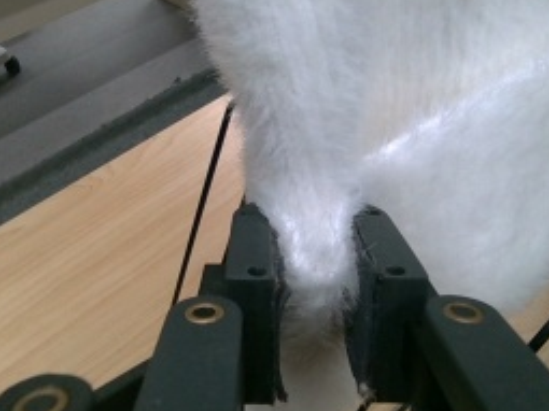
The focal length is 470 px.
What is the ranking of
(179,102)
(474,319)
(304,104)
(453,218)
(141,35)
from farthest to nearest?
(141,35) > (179,102) > (453,218) > (304,104) > (474,319)

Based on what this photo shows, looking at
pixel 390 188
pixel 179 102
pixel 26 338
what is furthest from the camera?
pixel 179 102

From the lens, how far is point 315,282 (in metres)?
0.091

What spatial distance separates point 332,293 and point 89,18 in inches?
83.24

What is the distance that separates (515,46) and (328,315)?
0.079m

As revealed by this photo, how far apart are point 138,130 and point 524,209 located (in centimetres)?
138.7

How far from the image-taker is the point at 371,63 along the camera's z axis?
9.4 centimetres

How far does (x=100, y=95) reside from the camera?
1.549 metres

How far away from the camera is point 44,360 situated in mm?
326

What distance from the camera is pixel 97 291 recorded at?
36.2 cm

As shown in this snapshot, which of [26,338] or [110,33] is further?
[110,33]

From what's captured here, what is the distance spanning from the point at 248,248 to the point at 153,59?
1.731 metres

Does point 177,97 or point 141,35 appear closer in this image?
point 177,97

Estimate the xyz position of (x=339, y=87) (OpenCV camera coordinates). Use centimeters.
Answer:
(1.2, -2.3, 9.0)

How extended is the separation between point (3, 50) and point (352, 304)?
1874 millimetres

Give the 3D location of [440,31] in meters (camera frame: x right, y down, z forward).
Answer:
(0.035, -0.037, 0.100)

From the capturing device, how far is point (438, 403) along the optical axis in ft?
0.223

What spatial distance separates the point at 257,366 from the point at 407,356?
2.4cm

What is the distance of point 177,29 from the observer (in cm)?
179.7

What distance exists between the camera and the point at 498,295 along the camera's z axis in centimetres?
16.1

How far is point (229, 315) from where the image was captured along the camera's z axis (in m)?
0.070

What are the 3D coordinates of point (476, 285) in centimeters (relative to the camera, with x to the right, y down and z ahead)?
(6.6, 2.6, 15.5)

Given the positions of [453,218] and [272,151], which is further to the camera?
[453,218]
